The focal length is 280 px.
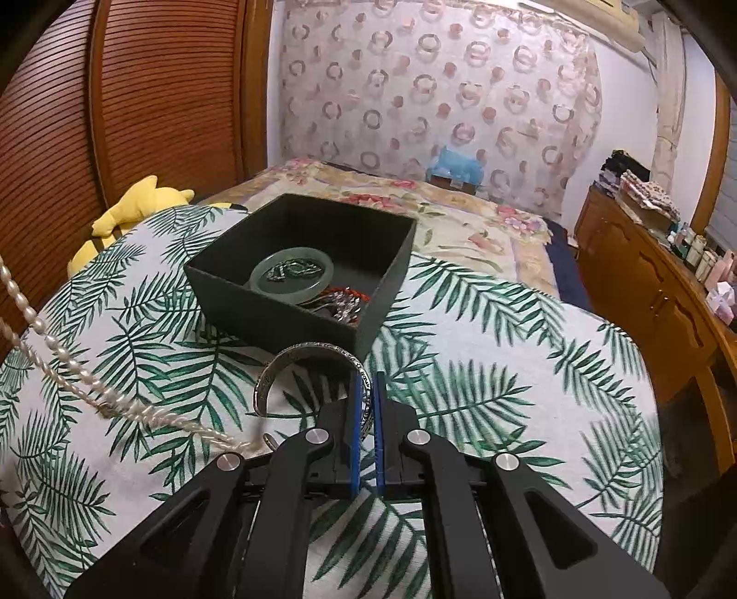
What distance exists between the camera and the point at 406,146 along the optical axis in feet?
5.730

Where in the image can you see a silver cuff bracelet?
(313, 364)

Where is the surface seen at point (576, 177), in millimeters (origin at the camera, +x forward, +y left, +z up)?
(1423, -1465, 934)

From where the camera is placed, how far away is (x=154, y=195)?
510 millimetres

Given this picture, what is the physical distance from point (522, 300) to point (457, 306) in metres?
0.073

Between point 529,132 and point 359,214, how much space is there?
1.919 metres

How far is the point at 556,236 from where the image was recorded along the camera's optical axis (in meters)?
1.048

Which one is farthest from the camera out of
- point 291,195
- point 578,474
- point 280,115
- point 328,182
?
point 280,115

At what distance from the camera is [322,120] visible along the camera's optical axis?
176.1 centimetres

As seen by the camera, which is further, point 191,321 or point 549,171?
point 549,171

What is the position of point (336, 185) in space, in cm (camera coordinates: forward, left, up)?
(120.1, 13.6, 56.9)

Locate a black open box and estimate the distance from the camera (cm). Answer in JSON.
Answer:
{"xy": [277, 318], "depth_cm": 15.1}

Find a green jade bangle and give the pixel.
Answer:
(291, 275)

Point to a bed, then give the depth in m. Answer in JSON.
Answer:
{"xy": [438, 208], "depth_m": 1.106}

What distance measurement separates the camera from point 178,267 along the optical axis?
0.247 metres

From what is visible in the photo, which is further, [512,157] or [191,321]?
[512,157]

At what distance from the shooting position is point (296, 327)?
0.488 ft

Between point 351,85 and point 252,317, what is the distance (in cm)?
209.1

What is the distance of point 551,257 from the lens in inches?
36.60

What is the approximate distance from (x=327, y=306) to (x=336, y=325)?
0.246 feet

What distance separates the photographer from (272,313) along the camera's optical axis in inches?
5.84
